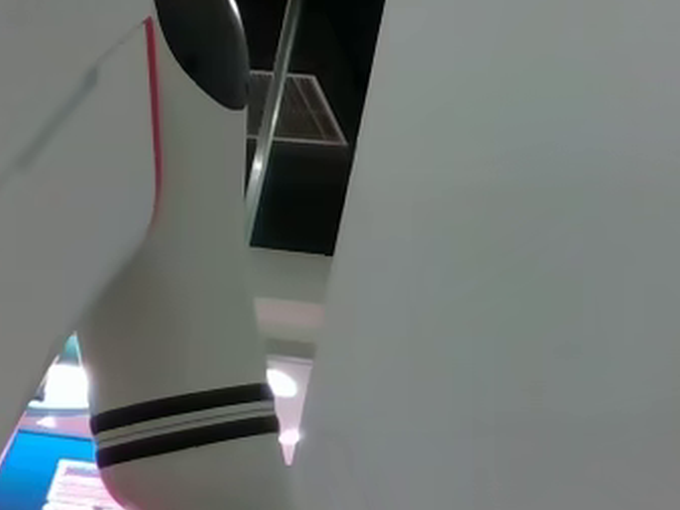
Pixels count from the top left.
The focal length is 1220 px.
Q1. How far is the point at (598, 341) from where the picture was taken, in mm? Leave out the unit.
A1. 788

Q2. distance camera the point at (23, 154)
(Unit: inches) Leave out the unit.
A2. 12.3

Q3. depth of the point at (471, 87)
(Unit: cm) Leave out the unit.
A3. 87.0

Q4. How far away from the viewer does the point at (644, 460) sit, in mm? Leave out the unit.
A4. 756

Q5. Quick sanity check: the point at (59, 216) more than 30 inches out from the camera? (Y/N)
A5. N

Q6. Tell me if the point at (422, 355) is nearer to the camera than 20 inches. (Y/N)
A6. N

